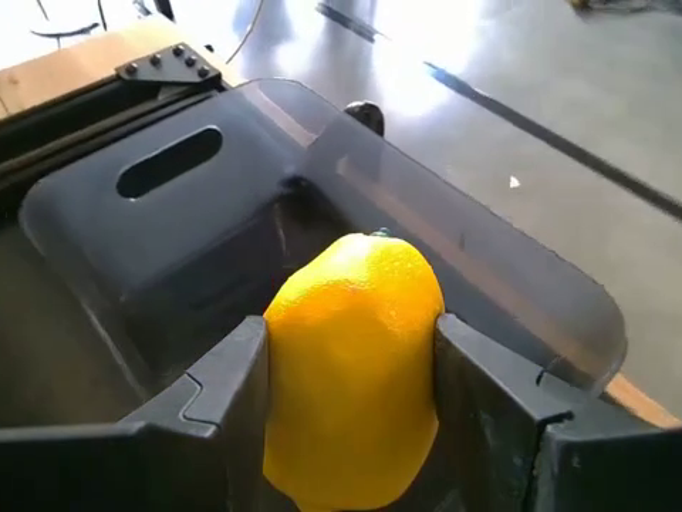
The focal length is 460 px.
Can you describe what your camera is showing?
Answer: A yellow, lemon-like object is held between two dark gripper fingers above a dark grey plastic bin, with a smooth grey floor beyond.
how far away is the dark grey plastic basket at pixel (210,187) from the camera in this shot
Use a full sentence.
Answer: The dark grey plastic basket at pixel (210,187) is at a depth of 23.3cm.
From the camera, how far is the spot at (328,51)? Use a full sentence.
Answer: The range from the camera to the spot at (328,51) is 200.1cm.
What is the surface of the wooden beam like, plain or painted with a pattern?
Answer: Plain, bare wood
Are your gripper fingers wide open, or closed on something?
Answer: Closed on something
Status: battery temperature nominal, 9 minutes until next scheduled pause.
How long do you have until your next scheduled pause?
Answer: My next scheduled pause is in 9 minutes.
